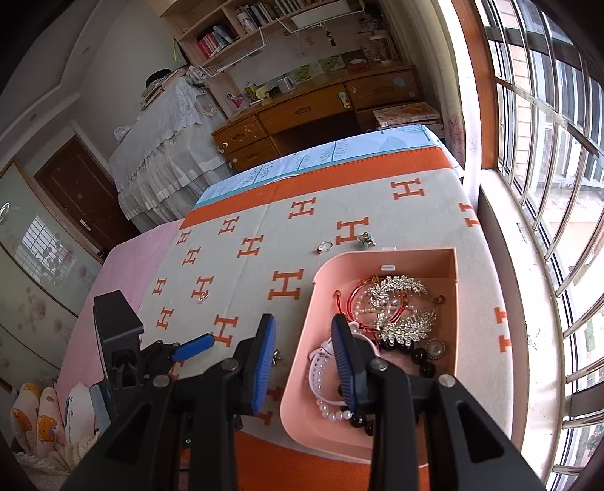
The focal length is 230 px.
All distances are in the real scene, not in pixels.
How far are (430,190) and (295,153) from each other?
1.223 ft

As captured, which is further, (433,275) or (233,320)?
(233,320)

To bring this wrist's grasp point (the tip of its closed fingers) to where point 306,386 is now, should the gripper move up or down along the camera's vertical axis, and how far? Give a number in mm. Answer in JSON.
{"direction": "down", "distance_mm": 76}

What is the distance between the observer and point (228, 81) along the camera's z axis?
4.063 feet

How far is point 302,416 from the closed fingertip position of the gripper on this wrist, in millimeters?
111

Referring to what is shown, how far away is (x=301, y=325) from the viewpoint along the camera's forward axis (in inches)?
9.82

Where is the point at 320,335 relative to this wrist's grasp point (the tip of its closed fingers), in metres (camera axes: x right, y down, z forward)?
(0.016, 0.035, 0.083)

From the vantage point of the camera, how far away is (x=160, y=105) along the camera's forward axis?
1.137 m

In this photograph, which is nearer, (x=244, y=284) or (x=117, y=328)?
(x=117, y=328)

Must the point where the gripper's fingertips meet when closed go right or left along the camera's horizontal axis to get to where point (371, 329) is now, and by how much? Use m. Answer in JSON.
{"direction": "right", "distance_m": 0.061}

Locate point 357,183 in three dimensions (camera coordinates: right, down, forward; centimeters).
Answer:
(9.1, -12.7, 36.0)

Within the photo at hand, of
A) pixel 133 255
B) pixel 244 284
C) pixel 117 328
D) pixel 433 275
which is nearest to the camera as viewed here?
pixel 117 328

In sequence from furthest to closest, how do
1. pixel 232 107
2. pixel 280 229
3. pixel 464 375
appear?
1. pixel 232 107
2. pixel 280 229
3. pixel 464 375

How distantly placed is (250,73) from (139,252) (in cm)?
141.5

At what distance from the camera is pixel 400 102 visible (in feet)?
2.669

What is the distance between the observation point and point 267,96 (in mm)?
1235

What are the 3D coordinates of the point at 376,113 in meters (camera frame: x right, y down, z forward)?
(0.298, -0.592, 0.765)

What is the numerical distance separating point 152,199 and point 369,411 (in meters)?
2.078

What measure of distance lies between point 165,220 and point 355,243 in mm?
1964

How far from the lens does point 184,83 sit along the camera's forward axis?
3.350 feet

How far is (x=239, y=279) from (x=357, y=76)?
1016 mm

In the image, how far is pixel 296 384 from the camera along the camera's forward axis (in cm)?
17.3

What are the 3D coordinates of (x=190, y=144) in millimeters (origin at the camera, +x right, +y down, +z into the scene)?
(-706, -729, 1200)

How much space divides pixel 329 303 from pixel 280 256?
125 mm

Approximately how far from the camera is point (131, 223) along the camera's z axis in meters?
2.283

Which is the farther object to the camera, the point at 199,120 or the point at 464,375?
the point at 199,120

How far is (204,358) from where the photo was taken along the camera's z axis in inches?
10.90
